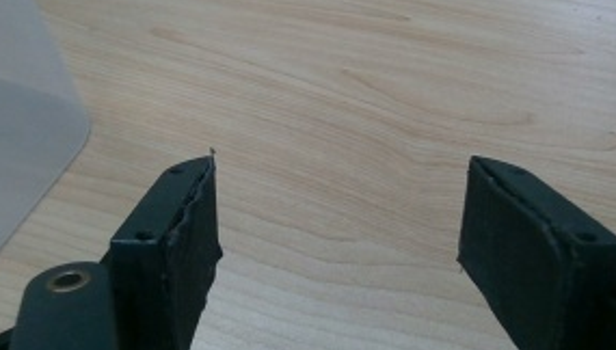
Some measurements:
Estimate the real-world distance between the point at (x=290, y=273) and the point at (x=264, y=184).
1.7 inches
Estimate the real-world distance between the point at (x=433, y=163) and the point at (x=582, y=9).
6.4 inches
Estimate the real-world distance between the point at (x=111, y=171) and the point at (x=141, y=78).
2.5 inches
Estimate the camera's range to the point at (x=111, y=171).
8.4 inches
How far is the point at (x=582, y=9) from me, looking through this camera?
11.3 inches
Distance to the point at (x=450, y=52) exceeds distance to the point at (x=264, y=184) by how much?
2.1 inches
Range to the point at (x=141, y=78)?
9.8 inches
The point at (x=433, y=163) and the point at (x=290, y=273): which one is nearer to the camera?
The point at (x=290, y=273)
